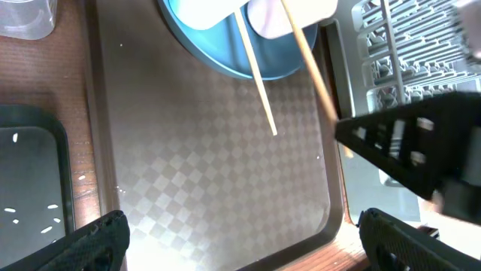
Relative to the jaws, the side-to-side position of the black tray near (35, 178) is 15.9 cm to the left.
The distance from the camera to the black tray near (35, 178) is 18.6 cm.
